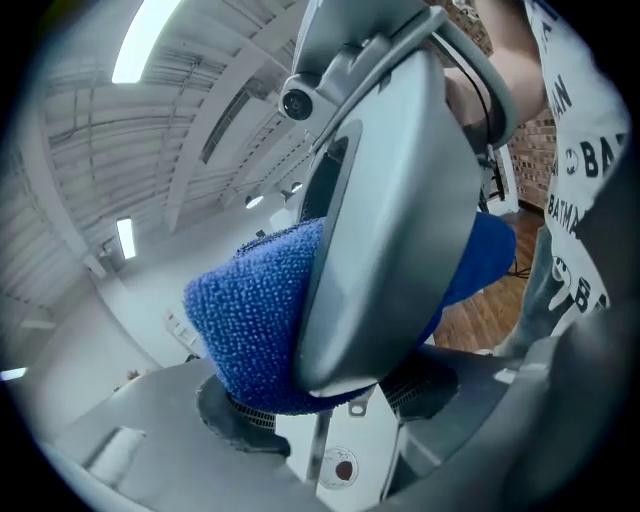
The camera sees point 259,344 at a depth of 4.6 centimeters.
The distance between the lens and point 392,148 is 3.8 centimeters.
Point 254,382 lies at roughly 4.2 centimeters from the camera.
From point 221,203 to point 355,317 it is 447.3 centimeters.
